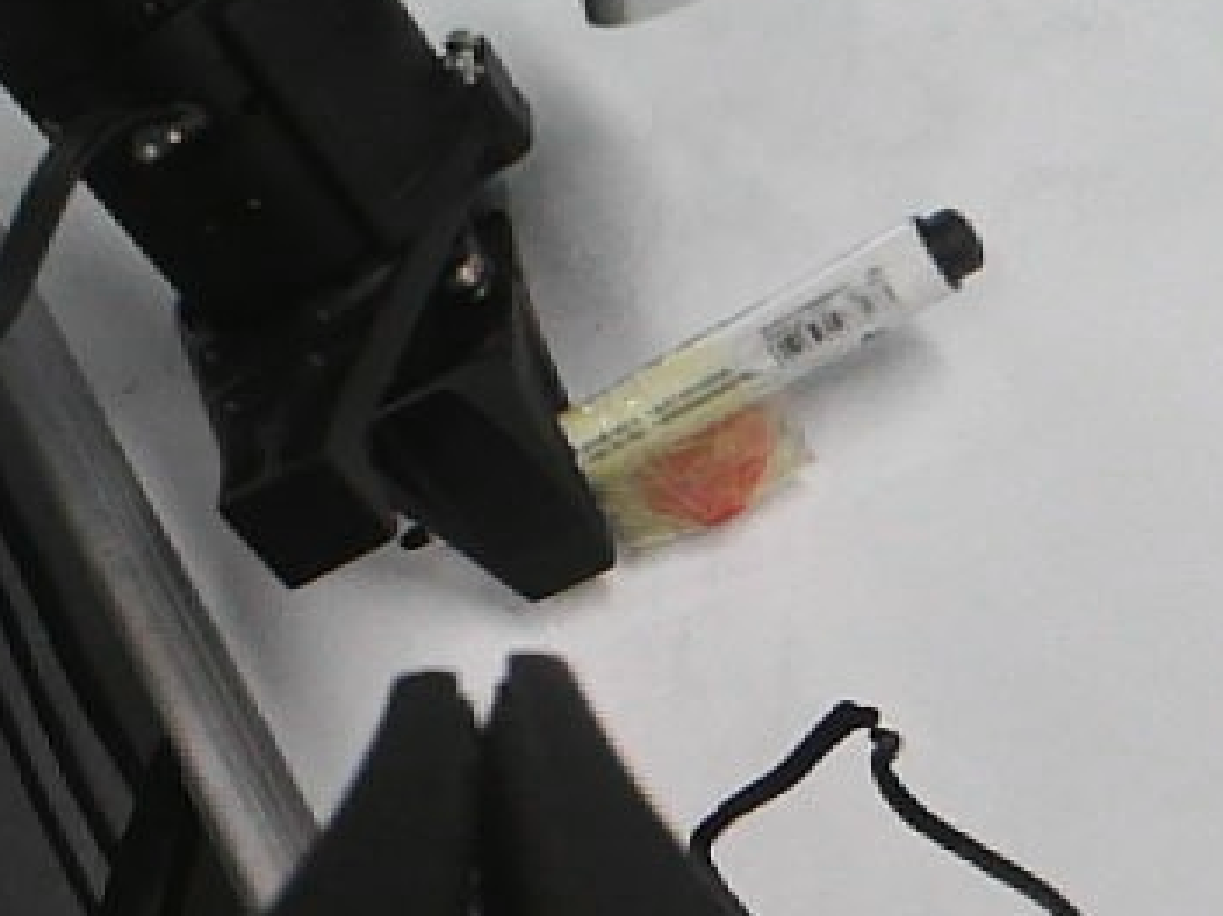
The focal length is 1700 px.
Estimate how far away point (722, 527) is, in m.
0.348
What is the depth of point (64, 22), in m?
0.278
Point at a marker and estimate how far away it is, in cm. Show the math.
Pixel: (869, 294)
Edges: (575, 455), (974, 234)
Apparent size = sqrt((974 - 575)^2 + (455 - 234)^2) = 456 px
Real size: about 8.9 cm
Distance from the camera = focal length * real size / apparent size = 1700 * 8.9 / 456 = 33.2 cm
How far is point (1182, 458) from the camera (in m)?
0.315
